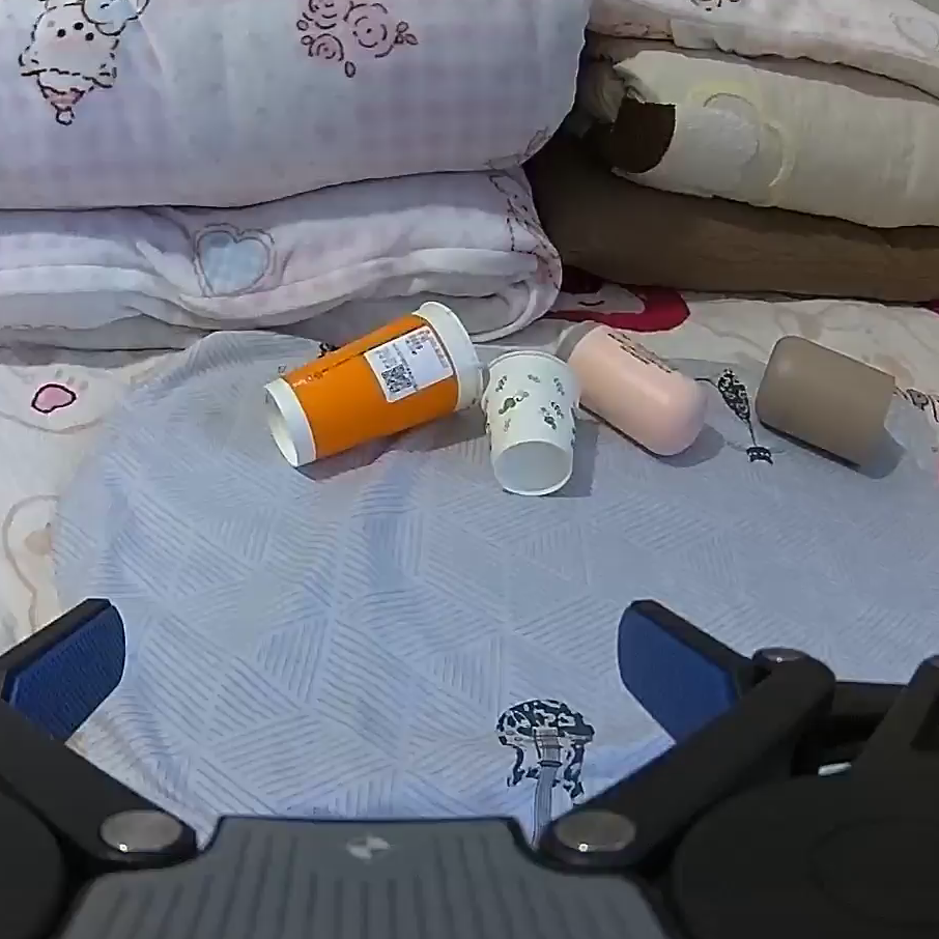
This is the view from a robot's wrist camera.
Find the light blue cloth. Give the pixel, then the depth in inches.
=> [375, 575], 17.7 in
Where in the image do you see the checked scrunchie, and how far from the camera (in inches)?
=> I can't see the checked scrunchie here.
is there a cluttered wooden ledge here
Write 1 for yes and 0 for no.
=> 0
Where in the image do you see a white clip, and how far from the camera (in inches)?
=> I can't see the white clip here.
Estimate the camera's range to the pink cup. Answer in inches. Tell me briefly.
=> Along the camera's viewing axis, the pink cup is 20.7 in out.
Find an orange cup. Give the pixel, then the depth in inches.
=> [370, 391], 19.9 in
